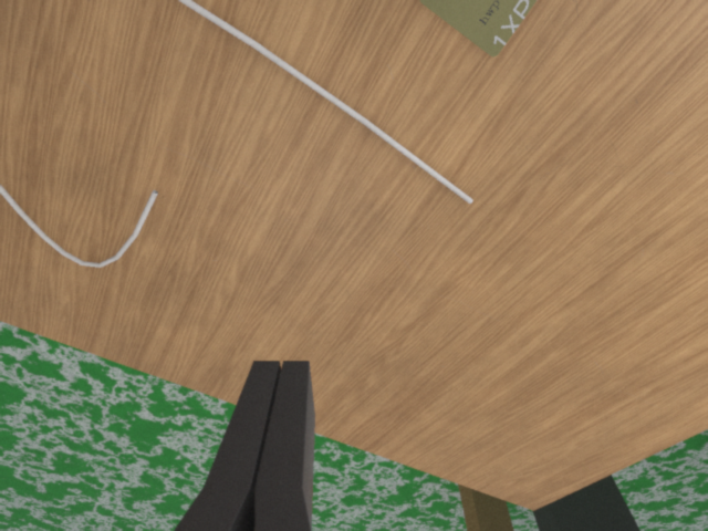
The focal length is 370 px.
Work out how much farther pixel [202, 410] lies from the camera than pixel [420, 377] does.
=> approximately 1567 millimeters
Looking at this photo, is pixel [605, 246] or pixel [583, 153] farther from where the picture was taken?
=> pixel [605, 246]
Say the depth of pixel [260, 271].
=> approximately 302 millimeters
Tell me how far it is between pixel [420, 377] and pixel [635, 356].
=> approximately 199 millimeters
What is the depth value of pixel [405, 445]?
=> approximately 446 millimeters
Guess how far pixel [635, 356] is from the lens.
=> approximately 349 millimeters
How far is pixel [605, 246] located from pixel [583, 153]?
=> approximately 81 millimeters
